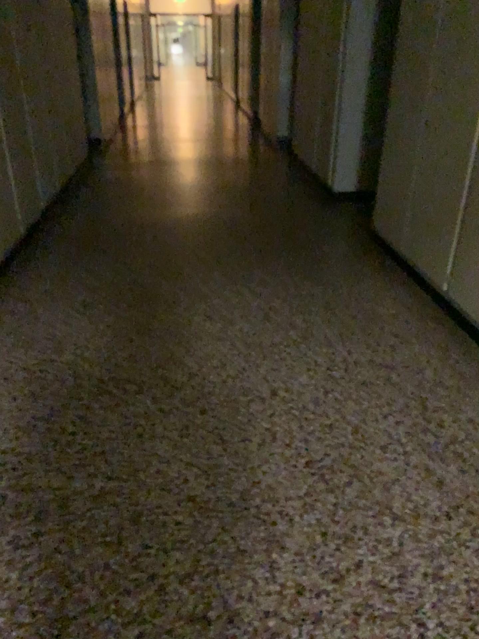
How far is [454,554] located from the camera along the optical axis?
1.58m

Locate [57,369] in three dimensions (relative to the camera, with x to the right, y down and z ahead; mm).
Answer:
(-857, 236, 2459)

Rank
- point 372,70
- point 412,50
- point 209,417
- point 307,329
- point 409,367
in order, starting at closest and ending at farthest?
1. point 209,417
2. point 409,367
3. point 307,329
4. point 412,50
5. point 372,70

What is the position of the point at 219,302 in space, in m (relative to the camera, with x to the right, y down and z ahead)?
(-0.12, -0.10, 3.12)

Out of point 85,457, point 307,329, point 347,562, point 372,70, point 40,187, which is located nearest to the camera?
point 347,562

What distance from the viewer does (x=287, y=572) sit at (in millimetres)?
1533

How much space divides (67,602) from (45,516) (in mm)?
327

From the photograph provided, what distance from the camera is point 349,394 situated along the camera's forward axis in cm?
230

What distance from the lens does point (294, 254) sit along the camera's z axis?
384 cm

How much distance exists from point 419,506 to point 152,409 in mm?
1093

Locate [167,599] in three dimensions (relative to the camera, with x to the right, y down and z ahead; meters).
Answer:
(-0.20, 0.78, 1.46)

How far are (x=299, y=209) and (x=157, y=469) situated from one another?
3.46 metres

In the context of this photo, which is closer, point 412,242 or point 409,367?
point 409,367

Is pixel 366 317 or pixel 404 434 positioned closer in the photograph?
pixel 404 434

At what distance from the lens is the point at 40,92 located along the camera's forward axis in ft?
14.0

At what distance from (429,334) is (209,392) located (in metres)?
1.24

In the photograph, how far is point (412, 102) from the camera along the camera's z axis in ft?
10.4

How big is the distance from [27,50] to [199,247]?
2.02m

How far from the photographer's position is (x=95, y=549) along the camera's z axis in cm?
160

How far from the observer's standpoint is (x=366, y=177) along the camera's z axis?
16.1 feet

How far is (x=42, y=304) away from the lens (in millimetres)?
3057

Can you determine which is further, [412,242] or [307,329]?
[412,242]

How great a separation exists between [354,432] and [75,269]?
2.28 m
